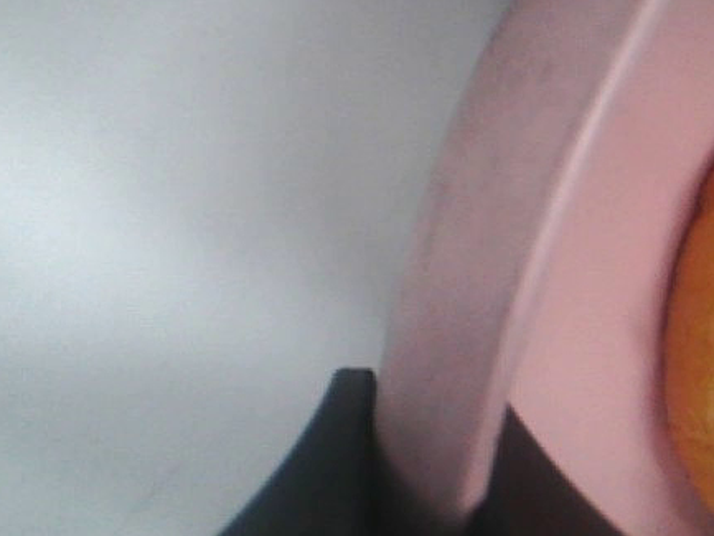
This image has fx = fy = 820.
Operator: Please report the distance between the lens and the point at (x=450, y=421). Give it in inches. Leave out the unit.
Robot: 3.2
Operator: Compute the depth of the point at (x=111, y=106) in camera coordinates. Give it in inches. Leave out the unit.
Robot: 8.0
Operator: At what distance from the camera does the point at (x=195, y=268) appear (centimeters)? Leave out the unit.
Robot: 22.6
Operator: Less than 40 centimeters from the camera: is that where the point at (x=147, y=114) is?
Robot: yes
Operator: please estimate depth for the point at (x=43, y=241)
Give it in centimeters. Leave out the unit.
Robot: 20.5
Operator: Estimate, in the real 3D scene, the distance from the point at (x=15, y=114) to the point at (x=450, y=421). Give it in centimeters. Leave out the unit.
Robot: 15.1
